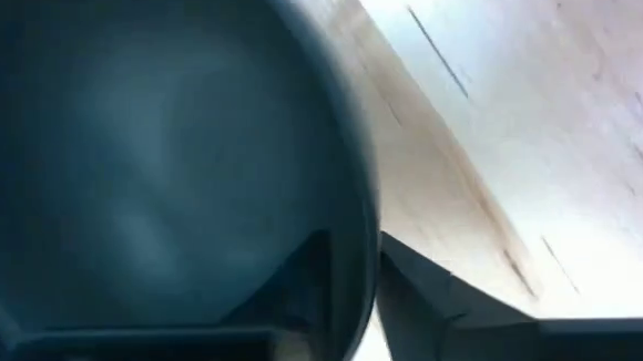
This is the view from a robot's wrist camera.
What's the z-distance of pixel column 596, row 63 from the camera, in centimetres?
10.1cm from the camera.
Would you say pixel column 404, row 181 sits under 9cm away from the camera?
No.
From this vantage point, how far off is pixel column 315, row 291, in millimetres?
69mm or so.
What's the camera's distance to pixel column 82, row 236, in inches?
It's about 6.0in away.
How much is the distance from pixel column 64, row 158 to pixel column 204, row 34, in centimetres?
Looks like 8.3cm.
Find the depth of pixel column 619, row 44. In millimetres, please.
Pixel column 619, row 44 sits about 98mm away.
